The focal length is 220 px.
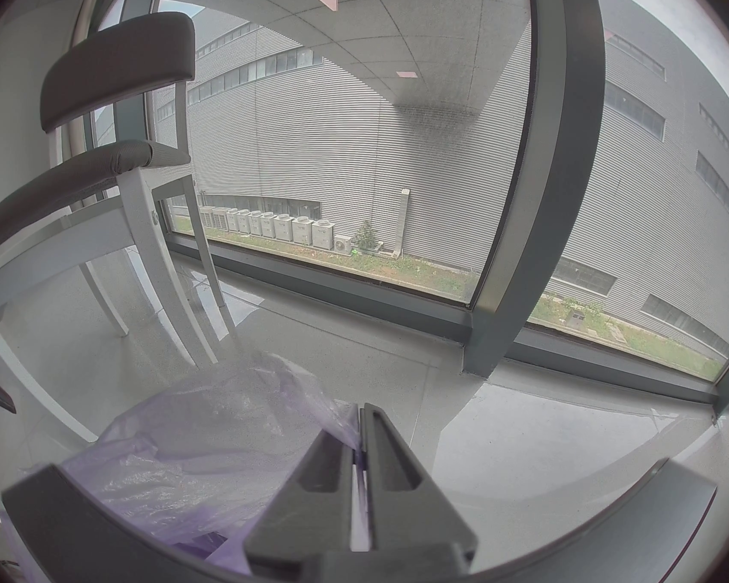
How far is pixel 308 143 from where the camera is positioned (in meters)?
0.48

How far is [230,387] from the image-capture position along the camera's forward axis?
388 millimetres

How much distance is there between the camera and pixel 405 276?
58.3cm

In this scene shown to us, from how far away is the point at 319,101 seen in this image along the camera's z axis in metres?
0.42

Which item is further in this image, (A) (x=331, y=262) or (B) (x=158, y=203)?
(B) (x=158, y=203)

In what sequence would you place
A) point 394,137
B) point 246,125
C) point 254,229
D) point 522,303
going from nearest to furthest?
point 522,303 < point 394,137 < point 246,125 < point 254,229

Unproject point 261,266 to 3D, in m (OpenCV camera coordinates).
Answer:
(-0.326, -0.080, 0.663)

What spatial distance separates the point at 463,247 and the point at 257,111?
25.69 inches

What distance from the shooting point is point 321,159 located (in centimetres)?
49.6

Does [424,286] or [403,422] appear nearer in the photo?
[403,422]

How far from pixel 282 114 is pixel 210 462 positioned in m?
0.74

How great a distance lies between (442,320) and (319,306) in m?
0.33

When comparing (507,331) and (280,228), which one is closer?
(507,331)

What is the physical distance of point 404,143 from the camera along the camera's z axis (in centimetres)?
41.8

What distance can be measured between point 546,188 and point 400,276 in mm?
396

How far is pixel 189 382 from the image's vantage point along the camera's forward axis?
356mm

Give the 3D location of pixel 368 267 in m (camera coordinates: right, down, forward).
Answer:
(0.012, -0.067, 0.613)

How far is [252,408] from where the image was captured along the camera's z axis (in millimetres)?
350

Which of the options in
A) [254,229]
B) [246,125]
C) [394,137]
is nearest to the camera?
[394,137]

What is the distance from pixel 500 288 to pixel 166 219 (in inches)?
54.25

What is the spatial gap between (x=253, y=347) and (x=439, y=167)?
578mm

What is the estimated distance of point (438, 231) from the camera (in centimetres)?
48.9

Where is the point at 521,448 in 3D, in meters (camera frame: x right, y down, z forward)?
(0.297, 0.292, 0.311)
